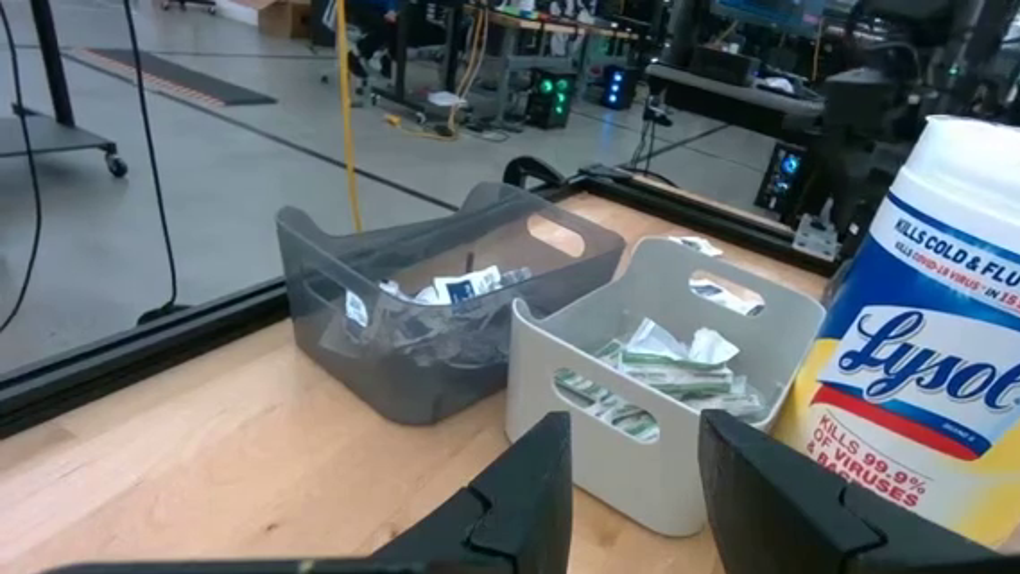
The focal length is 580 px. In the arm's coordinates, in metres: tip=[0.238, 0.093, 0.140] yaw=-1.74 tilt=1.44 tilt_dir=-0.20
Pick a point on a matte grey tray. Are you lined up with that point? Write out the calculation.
Matte grey tray: at (655, 399)
Where the gripper would land, going straight down: below the picture
Offset right in the picture ≈ 0.040 m
Offset up in the picture ≈ 0.124 m
Picture right, in the arm's axes = (cos(yaw), sin(yaw)) = (cos(-1.74), sin(-1.74)) = (-0.168, -0.986)
Picture up, in the arm's axes = (-sin(yaw), cos(yaw)) = (0.986, -0.168)
Move = offset right × picture right + offset up × picture up = 0.040 × (-0.168, -0.986) + 0.124 × (0.986, -0.168) = (0.116, -0.060) m
New position = tip + move = (0.238, 0.093) + (0.116, -0.060) = (0.354, 0.033) m
Length of the move = √(0.116² + (-0.060)²) = 0.131 m
Lined up (within 0.02 m)? 0.131 ≥ 0.02, so no
